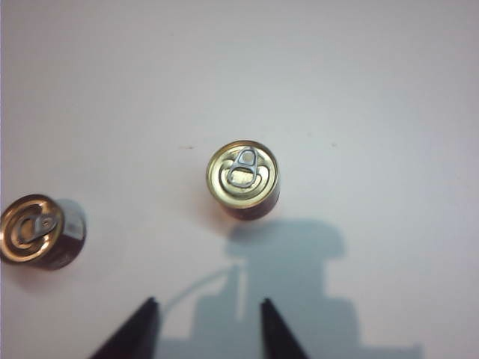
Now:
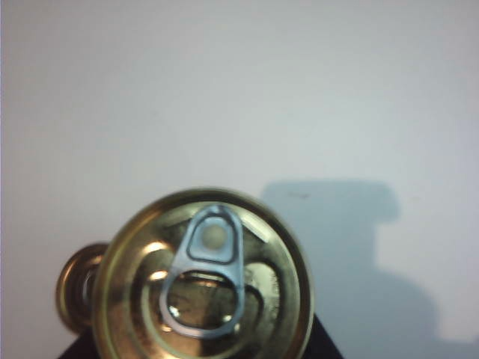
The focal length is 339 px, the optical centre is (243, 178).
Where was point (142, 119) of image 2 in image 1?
[58, 110]
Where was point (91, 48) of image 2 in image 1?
[9, 63]
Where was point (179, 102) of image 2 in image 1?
[88, 95]
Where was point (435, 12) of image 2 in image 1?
[267, 17]
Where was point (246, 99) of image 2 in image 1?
[141, 86]
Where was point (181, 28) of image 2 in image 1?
[86, 40]
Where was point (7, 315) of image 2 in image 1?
out of view
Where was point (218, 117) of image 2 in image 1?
[120, 102]
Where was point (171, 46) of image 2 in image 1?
[78, 54]
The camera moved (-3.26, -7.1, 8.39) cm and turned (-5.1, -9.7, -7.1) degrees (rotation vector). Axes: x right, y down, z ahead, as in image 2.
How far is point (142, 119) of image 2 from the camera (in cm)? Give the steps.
Match in image 1: (58, 110)
Lens distortion: small
With the camera's turn undone = (58, 110) rotated by (5.1, 9.7, 7.1) degrees = (134, 66)
Shift in y = 66 − 119 = -53 px
Pixels from centre = 66 − 178 = -112 px
Depth = (focal length × move down − pixels from centre × move ahead) / shift = (339 × (-7.1) − (-112) × 8.39) / (-53) = (-2406.9 − (-939.68)) / (-53) = -1467.22 / (-53) = 27.7 cm
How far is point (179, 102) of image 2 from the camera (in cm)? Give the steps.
Match in image 1: (88, 95)
Lens distortion: small
With the camera's turn undone = (88, 95) rotated by (5.1, 9.7, 7.1) degrees = (162, 53)
Shift in y = 53 − 102 = -49 px
Pixels from centre = 53 − 178 = -125 px
Depth = (focal length × move down − pixels from centre × move ahead) / shift = (339 × (-7.1) − (-125) × 8.39) / (-49) = (-2406.9 − (-1048.75)) / (-49) = -1358.15 / (-49) = 27.7 cm
